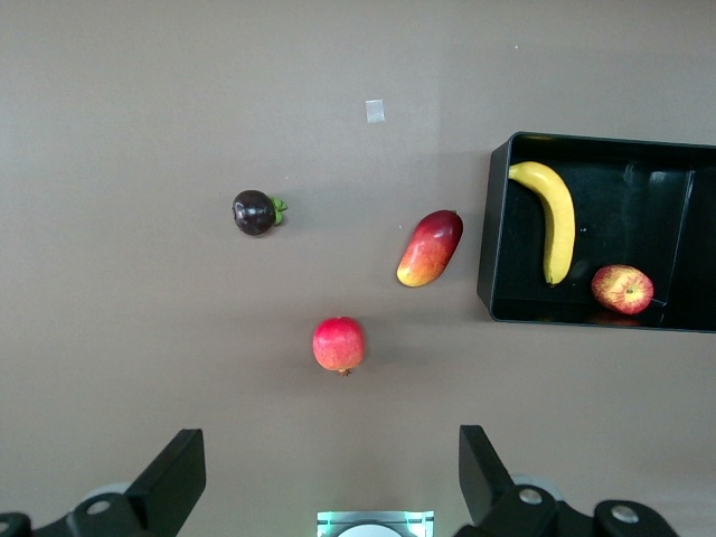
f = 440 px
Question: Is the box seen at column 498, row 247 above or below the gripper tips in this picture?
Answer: above

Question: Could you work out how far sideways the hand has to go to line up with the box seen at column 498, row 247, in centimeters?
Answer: 18.3 right

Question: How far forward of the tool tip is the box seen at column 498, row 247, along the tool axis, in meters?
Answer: 0.392

